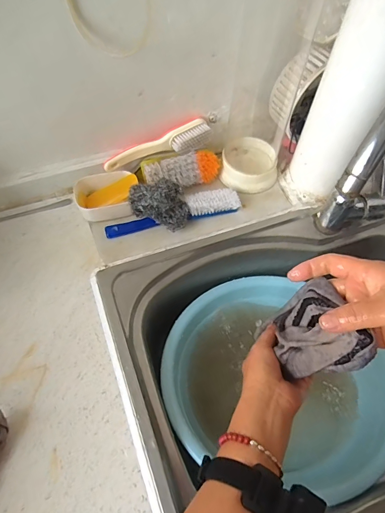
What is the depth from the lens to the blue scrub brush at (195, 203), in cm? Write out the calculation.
Edge pixels: (106, 226), (239, 197)
Actual size across the line of sight: about 23.0 cm
Size in the image = sqrt((239 - 106)^2 + (226 - 197)^2) = 136 px
Focal length: about 360 px
Depth = focal length * actual size / size in the image = 360 * 23.0 / 136 = 60.9 cm
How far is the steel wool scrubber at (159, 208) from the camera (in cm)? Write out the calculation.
Edge pixels: (130, 206), (188, 206)
Actual size across the line of sight: about 9.6 cm
Size in the image = 188 - 130 = 58 px
Depth = focal length * actual size / size in the image = 360 * 9.6 / 58 = 59.6 cm
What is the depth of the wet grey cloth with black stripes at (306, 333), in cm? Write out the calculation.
Edge pixels: (299, 288), (363, 368)
Actual size across the line of sight: about 10.5 cm
Size in the image = sqrt((363 - 299)^2 + (368 - 288)^2) = 102 px
Depth = focal length * actual size / size in the image = 360 * 10.5 / 102 = 37.1 cm
